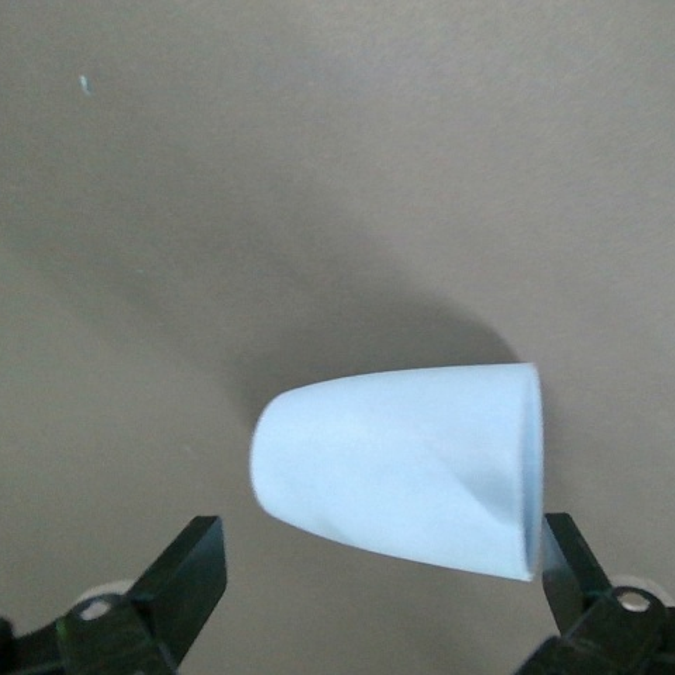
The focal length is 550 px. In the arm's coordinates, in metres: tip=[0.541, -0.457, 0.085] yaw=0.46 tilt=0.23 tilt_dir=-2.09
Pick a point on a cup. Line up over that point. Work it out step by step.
Cup: pixel (400, 471)
Spot straight below the gripper: (397, 520)
Gap right in the image ~ 0.000 m
Gap up in the image ~ 0.017 m
Image right, in the arm's axes = (cos(yaw), sin(yaw)) = (cos(0.46), sin(0.46)) = (0.896, 0.444)
Image up, in the arm's axes = (-sin(yaw), cos(yaw)) = (-0.444, 0.896)
Move = gap right * image right + gap up * image up = 0.000 * (0.896, 0.444) + 0.017 * (-0.444, 0.896) = (-0.008, 0.015) m
New position = tip + move = (0.541, -0.457) + (-0.008, 0.015) = (0.533, -0.442) m
Distance to move = sqrt((-0.008)**2 + 0.015**2) = 0.017 m
Already lined up (within 0.02 m)? 0.017 < 0.02, so yes
